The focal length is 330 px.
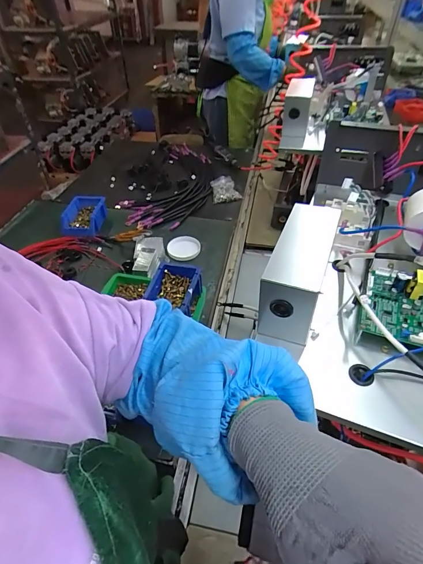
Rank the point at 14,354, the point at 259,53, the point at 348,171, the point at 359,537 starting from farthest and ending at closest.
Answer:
the point at 259,53 → the point at 348,171 → the point at 14,354 → the point at 359,537

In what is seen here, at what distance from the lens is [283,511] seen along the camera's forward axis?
0.525 ft

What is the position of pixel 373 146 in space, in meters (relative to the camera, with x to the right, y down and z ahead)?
(0.327, -0.273, 0.663)

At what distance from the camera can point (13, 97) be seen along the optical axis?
6.569 ft

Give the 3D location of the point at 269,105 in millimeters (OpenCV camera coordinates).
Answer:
(321, -969, 1805)

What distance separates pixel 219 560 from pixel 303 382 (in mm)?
459

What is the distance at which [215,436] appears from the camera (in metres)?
0.202

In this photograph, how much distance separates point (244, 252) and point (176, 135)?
1.791 metres

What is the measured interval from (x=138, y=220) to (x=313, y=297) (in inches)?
32.78

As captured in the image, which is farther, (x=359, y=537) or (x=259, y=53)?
(x=259, y=53)

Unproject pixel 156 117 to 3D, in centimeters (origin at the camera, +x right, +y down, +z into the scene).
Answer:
(-38.7, -115.2, 231.1)

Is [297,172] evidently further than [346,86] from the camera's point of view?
Yes

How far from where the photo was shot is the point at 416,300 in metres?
0.466

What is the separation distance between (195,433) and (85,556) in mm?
84

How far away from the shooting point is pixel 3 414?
17.8 cm

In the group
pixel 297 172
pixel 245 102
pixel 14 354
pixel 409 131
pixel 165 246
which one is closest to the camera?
pixel 14 354

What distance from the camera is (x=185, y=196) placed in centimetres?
122.1

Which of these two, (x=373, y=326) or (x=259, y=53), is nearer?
(x=373, y=326)

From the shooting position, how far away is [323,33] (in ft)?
5.825

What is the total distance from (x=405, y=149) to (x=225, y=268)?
526mm

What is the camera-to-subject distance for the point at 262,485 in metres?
0.175

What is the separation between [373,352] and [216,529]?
1.266 ft

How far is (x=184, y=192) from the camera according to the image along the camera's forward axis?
124.4 cm
